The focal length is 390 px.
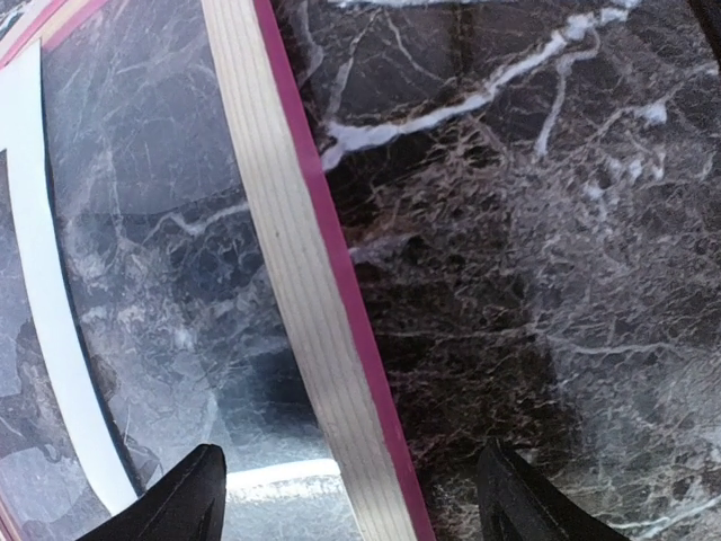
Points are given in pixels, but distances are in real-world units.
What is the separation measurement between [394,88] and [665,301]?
96mm

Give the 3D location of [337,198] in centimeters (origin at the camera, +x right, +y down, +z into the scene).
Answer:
(-0.3, -1.9, 10.2)

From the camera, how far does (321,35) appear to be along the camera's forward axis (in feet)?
0.33

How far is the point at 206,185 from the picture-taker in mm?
111

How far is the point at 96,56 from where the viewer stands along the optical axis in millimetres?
121

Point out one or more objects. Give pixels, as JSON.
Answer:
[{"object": "glossy clear sheet", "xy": [158, 225]}]

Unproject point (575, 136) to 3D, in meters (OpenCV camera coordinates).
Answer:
(0.059, -0.035, 0.086)

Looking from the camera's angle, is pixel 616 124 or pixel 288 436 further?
pixel 288 436

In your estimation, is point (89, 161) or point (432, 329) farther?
point (89, 161)

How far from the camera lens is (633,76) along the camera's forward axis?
79 mm

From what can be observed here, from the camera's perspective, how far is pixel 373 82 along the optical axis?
0.10 m

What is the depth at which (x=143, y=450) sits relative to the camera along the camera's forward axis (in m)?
0.13

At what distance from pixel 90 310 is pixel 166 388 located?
0.150 feet

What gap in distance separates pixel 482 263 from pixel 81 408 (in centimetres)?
17.0

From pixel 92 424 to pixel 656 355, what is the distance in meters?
0.21

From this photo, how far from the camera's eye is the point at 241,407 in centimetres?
11.4

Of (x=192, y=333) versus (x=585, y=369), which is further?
(x=192, y=333)

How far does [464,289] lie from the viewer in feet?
0.32
